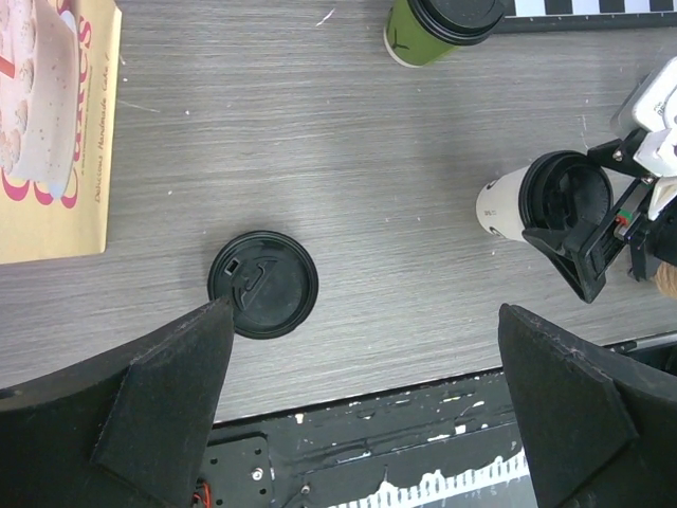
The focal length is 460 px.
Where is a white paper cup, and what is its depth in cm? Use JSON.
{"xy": [498, 214], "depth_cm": 43.6}
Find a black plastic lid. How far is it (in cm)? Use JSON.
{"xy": [460, 21], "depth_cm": 35.0}
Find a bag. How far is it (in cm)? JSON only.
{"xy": [21, 57], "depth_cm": 24.4}
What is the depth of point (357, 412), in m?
0.466
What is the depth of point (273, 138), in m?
0.429
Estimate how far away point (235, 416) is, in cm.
43.3
